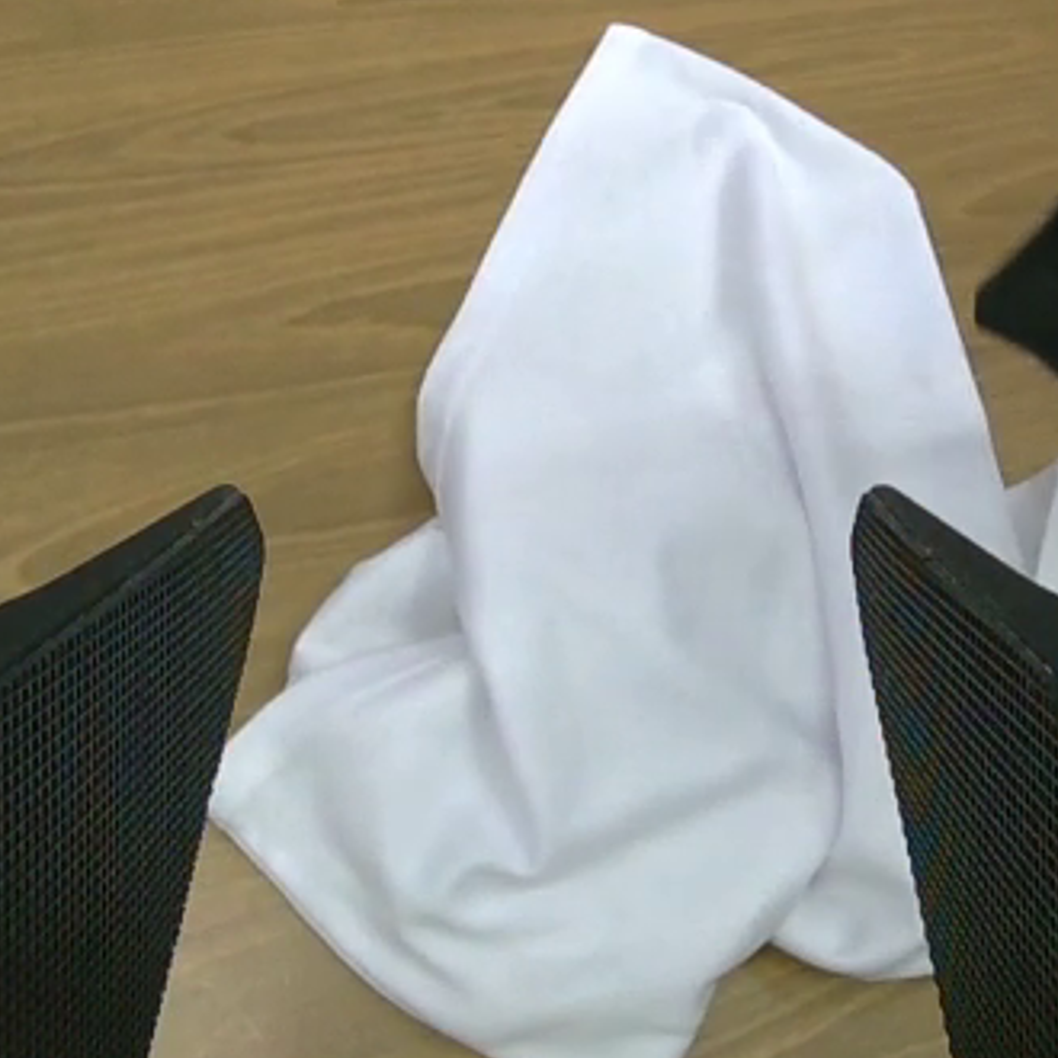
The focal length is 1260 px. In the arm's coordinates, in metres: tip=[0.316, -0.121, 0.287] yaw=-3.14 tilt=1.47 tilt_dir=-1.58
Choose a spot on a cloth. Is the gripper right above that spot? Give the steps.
Cloth: at (562, 767)
Going straight down, the gripper lands at: (421, 911)
Gap right in the picture ≈ 0.037 m
Gap up in the picture ≈ 0.039 m
Picture right, in the arm's axes = (cos(yaw), sin(yaw)) = (cos(-3.14), sin(-3.14)) = (-1.000, -0.002)
Picture up, in the arm's axes = (-sin(yaw), cos(yaw)) = (0.002, -1.000)
Move = gap right · picture right + gap up · picture up = 0.037 · (-1.000, -0.002) + 0.039 · (0.002, -1.000) = (-0.037, -0.039) m
New position = tip + move = (0.316, -0.121) + (-0.037, -0.039) = (0.279, -0.160) m
Length of the move = √((-0.037)² + (-0.039)²) = 0.054 m
Lined up (within 0.02 m)? 0.054 ≥ 0.02, so no
